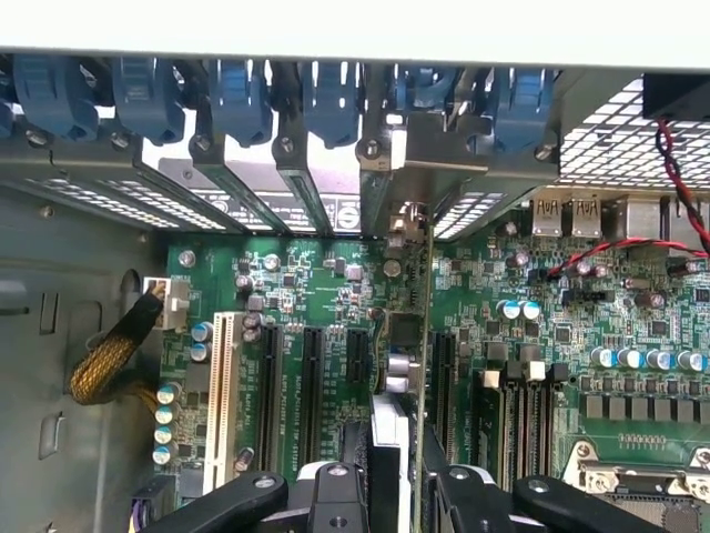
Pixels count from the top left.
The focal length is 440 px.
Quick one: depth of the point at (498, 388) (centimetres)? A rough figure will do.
19 centimetres
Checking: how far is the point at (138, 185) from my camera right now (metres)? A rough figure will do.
0.13 metres
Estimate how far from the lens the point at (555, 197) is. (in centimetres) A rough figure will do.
19 centimetres
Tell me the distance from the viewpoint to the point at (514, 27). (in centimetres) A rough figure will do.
6 centimetres
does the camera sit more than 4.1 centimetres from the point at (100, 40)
yes
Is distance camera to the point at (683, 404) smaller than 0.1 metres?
no
